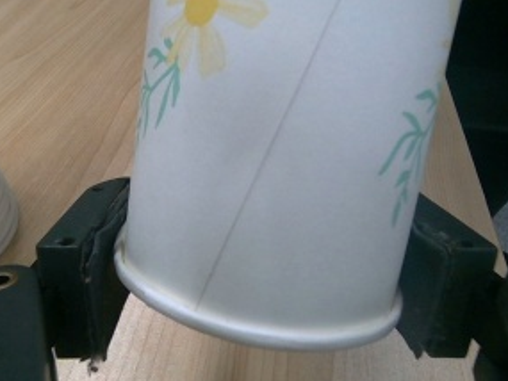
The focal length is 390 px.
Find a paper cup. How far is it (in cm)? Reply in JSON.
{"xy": [291, 82], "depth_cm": 4.4}
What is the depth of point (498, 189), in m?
0.354
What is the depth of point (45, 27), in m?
0.325
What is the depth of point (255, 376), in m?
0.154
